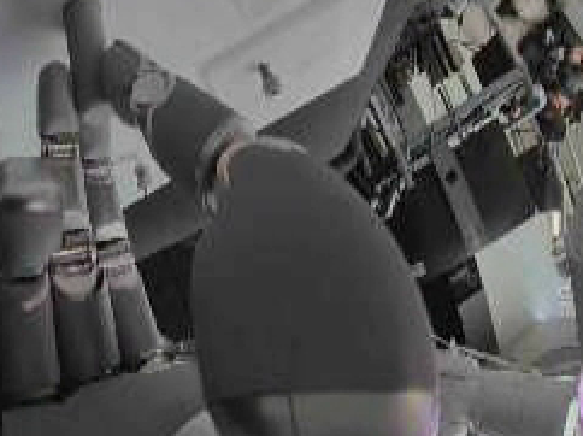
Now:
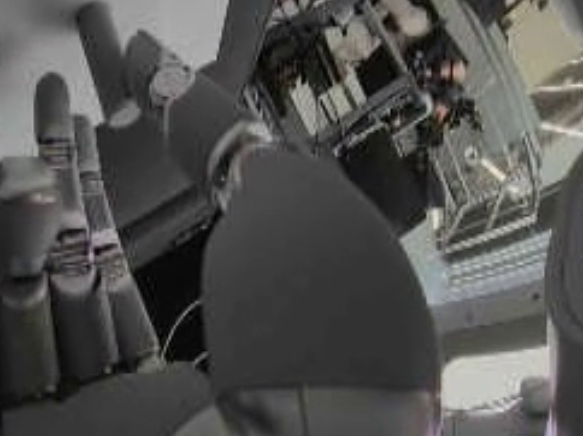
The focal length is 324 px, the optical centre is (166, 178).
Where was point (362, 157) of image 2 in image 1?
[476, 150]
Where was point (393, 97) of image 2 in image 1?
[509, 88]
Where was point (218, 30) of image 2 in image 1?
[361, 58]
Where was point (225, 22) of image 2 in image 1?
[365, 54]
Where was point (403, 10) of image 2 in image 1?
out of view
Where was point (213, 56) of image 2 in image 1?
[356, 73]
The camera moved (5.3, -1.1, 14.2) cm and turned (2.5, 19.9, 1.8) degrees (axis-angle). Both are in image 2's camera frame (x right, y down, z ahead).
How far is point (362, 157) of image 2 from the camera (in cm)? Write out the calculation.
In image 1: (476, 150)
Lens distortion: too large to triangulate
Depth by eye ≈ 108.9 cm
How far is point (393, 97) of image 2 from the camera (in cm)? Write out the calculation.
In image 1: (509, 88)
Lens distortion: too large to triangulate
Depth by eye ≈ 103.1 cm
